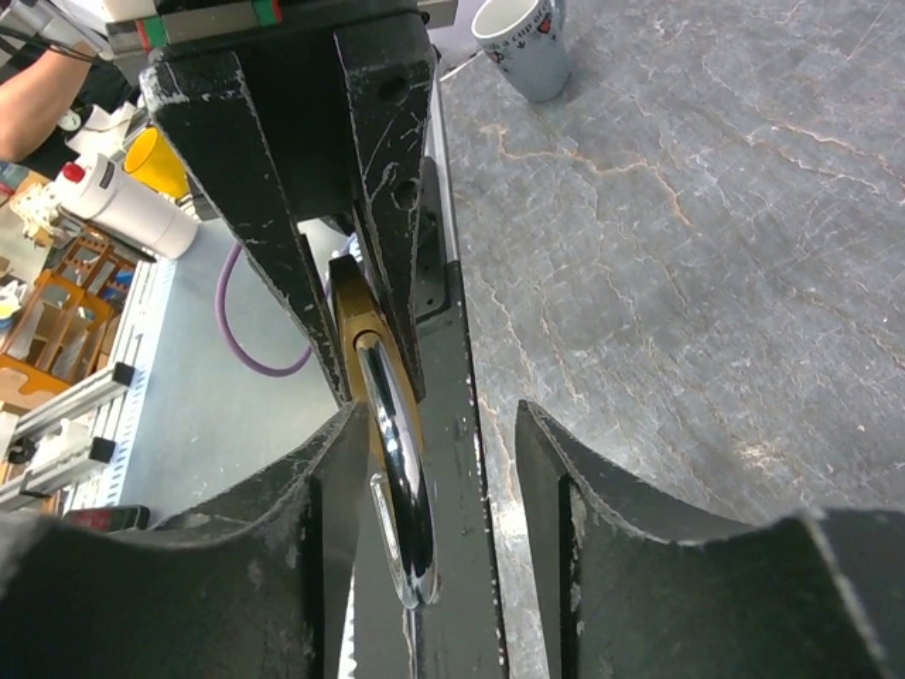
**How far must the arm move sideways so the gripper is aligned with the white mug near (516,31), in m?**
right by 0.061 metres

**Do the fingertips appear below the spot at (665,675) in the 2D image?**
no

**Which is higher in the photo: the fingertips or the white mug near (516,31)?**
the white mug near (516,31)

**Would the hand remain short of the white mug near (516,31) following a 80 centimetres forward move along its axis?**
no

